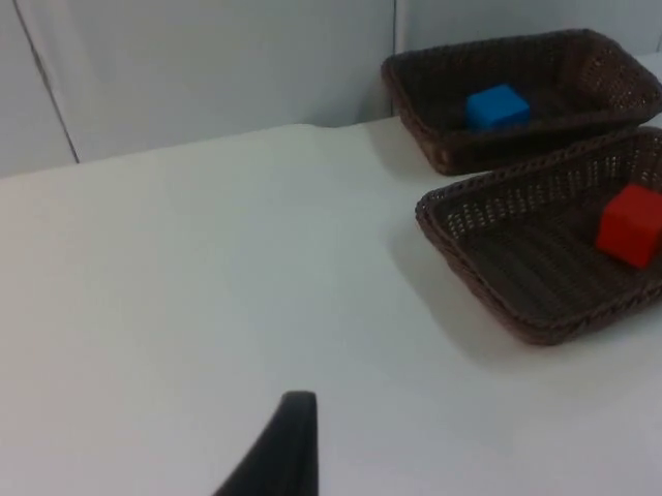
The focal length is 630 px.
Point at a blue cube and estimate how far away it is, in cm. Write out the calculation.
Position in the image: (498, 105)
Opposite edges: (466, 114), (526, 102)
Size in pixels = sqrt((526 - 466)^2 + (114 - 102)^2) = 61 px
Physical size ≈ 6.3 cm
Distance = focal length * physical size / size in pixels = 630 * 6.3 / 61 = 65.1 cm
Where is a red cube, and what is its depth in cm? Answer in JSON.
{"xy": [628, 226], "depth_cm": 56.1}
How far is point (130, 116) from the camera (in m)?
0.724
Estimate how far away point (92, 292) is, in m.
0.601
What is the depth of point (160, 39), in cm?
67.5
